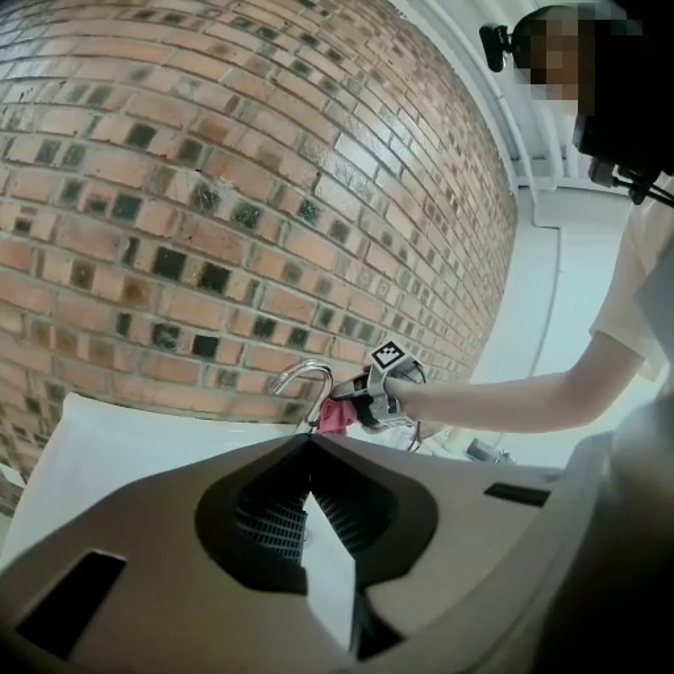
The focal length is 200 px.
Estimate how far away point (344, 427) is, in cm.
39.2
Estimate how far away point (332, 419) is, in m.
0.40
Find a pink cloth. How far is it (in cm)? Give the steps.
Pixel: (336, 412)
Endpoints: (320, 415), (356, 419)
Apparent size = √((356 - 320)² + (419 - 415)²) = 36 px
True size ≈ 7.6 cm
Distance from the camera = focal length · true size / apparent size = 200 · 7.6 / 36 = 42.2 cm
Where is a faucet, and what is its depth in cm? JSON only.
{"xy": [307, 366], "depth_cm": 35.3}
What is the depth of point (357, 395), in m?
0.39
